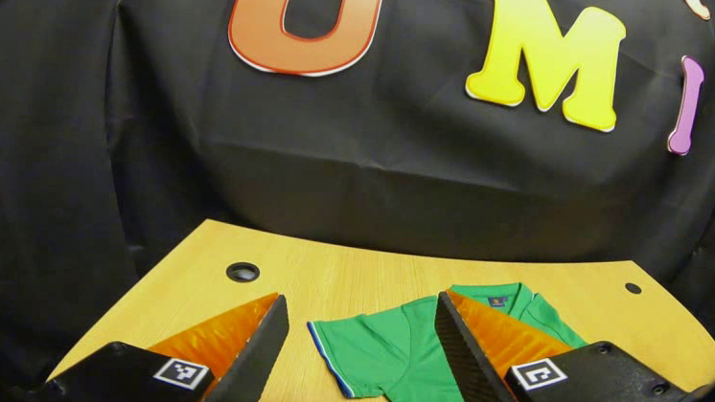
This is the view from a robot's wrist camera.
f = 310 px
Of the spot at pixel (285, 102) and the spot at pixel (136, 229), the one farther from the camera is the spot at pixel (136, 229).
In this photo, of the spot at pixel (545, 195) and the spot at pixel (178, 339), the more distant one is the spot at pixel (545, 195).
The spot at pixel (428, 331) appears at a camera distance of 37.8 cm.
